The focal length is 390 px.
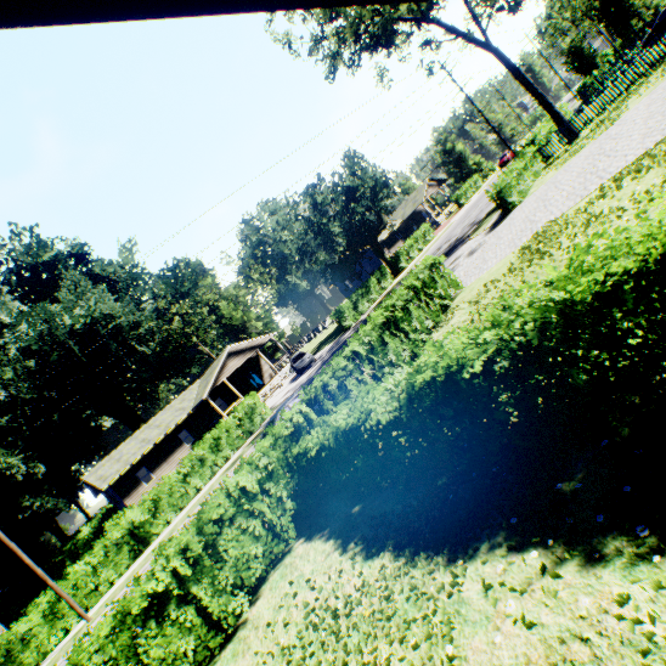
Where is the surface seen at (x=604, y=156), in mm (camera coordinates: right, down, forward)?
(9875, -6419, 14672)

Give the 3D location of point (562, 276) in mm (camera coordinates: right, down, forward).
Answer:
(2559, -626, 4458)

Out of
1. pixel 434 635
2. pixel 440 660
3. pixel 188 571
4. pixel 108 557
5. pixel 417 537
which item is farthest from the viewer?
pixel 108 557

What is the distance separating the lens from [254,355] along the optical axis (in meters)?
46.3

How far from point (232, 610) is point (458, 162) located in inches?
2763

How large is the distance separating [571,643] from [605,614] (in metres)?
0.36

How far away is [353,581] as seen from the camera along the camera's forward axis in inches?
239

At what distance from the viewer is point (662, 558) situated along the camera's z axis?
120 inches

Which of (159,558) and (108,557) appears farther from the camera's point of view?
(108,557)

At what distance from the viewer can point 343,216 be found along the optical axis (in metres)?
43.5

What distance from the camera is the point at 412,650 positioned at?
4.25m

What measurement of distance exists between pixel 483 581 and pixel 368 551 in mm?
2580

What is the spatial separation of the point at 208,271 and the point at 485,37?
174ft

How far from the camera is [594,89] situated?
4520 centimetres

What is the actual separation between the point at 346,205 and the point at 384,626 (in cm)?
3813

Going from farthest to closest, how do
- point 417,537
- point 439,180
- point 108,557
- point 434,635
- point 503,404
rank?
point 439,180, point 108,557, point 417,537, point 503,404, point 434,635

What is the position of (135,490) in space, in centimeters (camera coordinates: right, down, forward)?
(-1794, 1431, 3436)

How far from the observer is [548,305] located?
410 centimetres

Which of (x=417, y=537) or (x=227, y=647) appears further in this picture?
(x=227, y=647)

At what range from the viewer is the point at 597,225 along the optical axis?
924 cm

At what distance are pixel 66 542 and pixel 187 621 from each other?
47.5m

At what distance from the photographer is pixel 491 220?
1005 inches

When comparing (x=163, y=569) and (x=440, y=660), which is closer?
(x=440, y=660)
